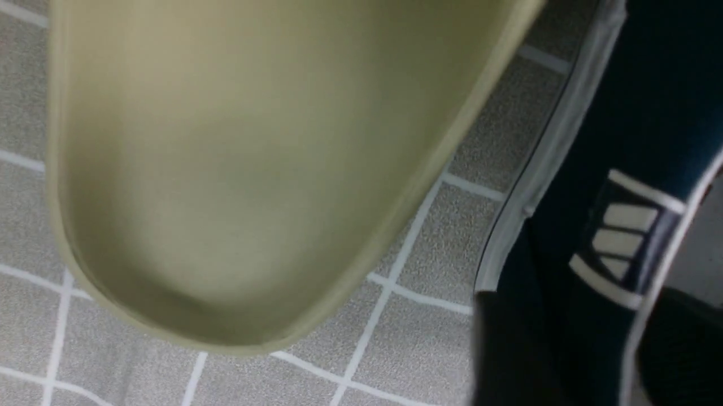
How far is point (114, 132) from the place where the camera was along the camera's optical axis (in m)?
0.135

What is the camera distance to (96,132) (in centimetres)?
13.1

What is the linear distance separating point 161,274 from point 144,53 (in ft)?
0.210

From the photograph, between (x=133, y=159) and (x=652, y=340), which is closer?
(x=652, y=340)

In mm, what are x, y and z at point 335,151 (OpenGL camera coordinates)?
(-7, 15, -142)

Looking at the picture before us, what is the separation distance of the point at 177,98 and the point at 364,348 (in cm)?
10.4

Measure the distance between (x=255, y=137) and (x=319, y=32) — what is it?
1.30 inches

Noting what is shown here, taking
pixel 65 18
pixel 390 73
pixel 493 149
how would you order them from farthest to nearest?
pixel 493 149 > pixel 390 73 > pixel 65 18

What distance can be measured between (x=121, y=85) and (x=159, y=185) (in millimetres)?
29

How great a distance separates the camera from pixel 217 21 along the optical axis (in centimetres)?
13.1

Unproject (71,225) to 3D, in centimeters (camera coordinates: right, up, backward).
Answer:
(-7.7, -0.5, -13.7)

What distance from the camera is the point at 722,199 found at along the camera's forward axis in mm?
156

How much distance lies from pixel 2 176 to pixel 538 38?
0.168 meters

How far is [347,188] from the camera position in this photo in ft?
0.468

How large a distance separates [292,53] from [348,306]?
87mm

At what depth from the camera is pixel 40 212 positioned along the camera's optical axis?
164 mm

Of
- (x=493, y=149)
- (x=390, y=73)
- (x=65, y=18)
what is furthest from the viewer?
(x=493, y=149)

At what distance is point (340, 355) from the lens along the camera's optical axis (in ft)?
0.599

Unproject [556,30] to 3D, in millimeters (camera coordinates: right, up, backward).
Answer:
(55, 50, -146)

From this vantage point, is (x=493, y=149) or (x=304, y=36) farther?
(x=493, y=149)

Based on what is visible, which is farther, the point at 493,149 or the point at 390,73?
the point at 493,149

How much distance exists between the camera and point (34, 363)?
7.22 inches

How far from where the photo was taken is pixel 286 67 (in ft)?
0.445
